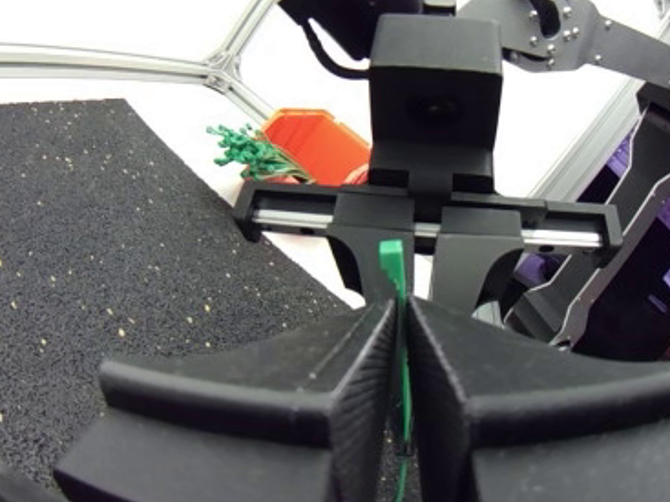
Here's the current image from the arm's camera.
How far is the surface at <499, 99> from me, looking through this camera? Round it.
It's 5 inches away.

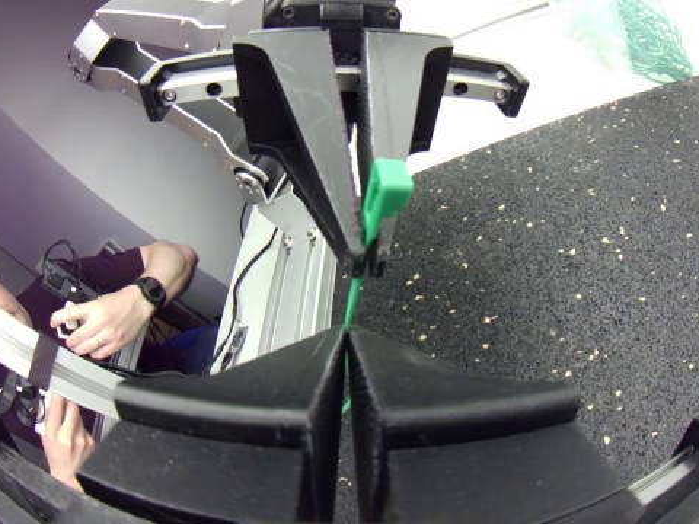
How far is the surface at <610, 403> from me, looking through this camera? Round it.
It's 6 inches away.

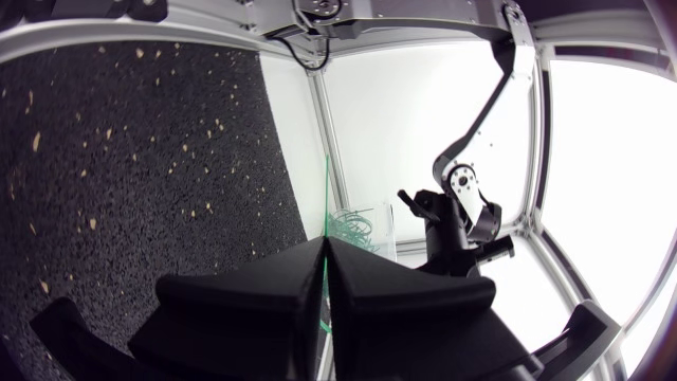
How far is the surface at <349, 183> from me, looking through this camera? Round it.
It's 32 inches away.

